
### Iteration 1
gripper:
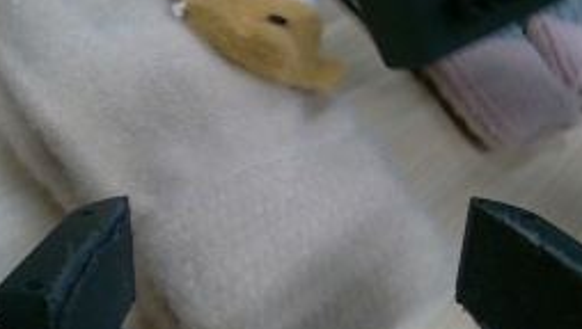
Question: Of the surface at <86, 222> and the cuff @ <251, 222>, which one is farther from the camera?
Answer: The cuff @ <251, 222>.


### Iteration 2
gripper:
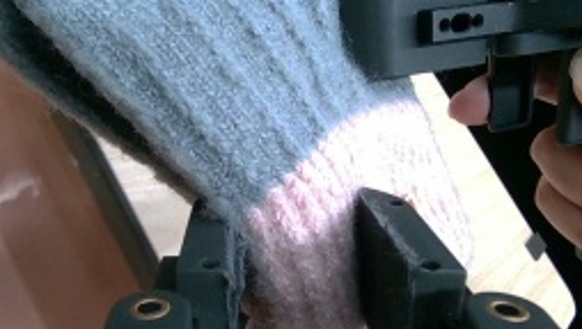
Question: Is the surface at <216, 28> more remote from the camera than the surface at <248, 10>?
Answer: No.

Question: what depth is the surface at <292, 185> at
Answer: 91 mm.

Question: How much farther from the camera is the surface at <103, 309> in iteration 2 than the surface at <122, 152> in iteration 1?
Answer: 68 mm.

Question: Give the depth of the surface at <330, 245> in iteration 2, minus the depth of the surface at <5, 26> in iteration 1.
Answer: -24 mm.

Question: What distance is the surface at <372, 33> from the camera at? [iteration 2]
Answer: 130 mm.

